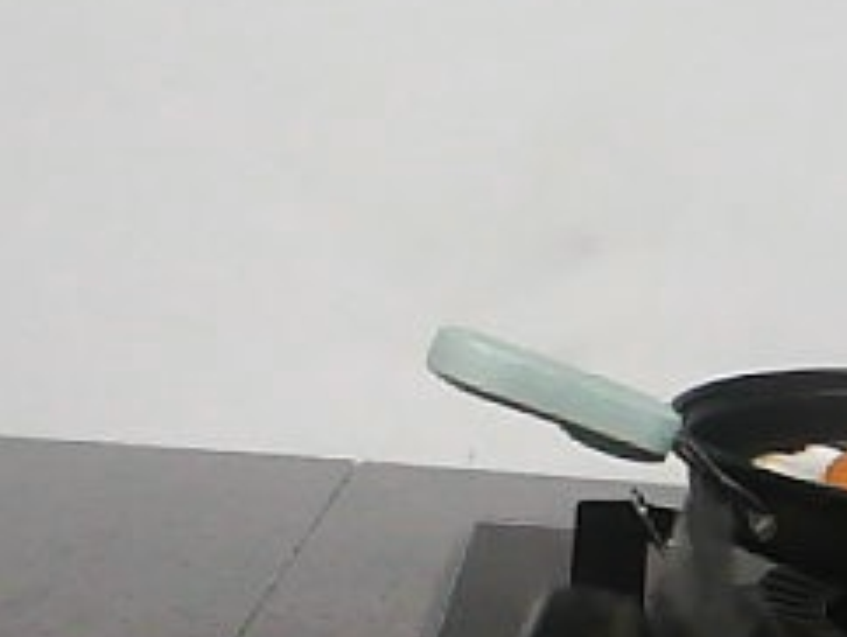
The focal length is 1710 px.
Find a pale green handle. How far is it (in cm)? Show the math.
Position in the image: (551, 386)
Edge pixels: (432, 347), (673, 443)
Size in pixels = sqrt((673 - 432)**2 + (443 - 347)**2) = 259 px
Physical size ~ 6.2 cm
Depth = focal length * physical size / size in pixels = 1710 * 6.2 / 259 = 40.9 cm
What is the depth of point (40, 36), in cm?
71.9
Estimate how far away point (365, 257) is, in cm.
74.1
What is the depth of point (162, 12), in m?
0.72
